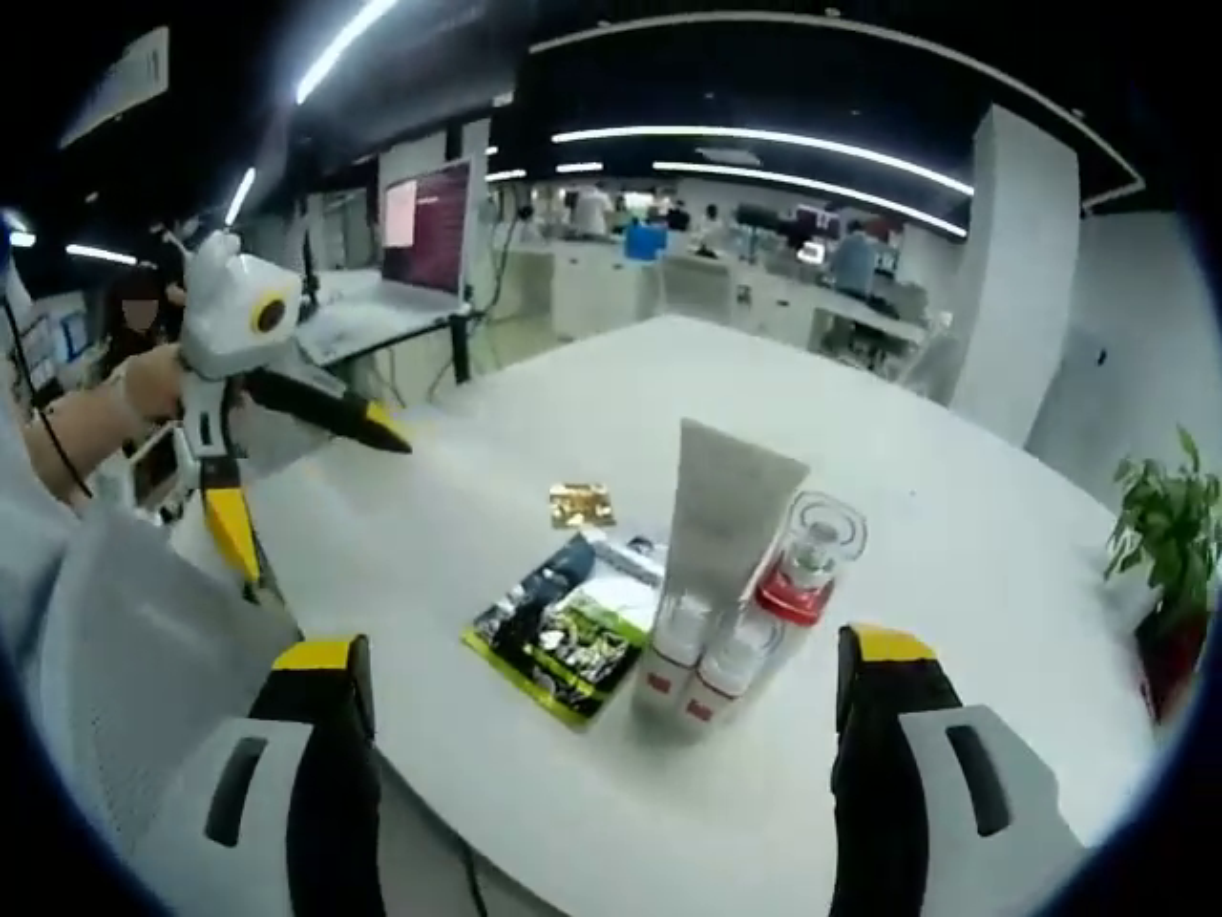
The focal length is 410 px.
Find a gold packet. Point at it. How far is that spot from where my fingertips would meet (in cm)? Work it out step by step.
Where the fingertips would meet: pixel (638, 626), depth ≈ 12.8 cm
Gold packet: pixel (579, 505), depth ≈ 42.0 cm
Ahead = object depth − fingertip depth = 42.0 − 12.8 = 29.2 cm
Right of the fingertips ≈ -3.8 cm
Down from the fingertips ≈ -0.9 cm
Total distance = √(ahead² + right² + down²) = √(29.2² + (-3.8)² + (-0.9)²) = 29.5 cm
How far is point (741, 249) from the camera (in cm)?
435.9
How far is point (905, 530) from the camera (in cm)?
40.0
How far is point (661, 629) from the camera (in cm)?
19.3
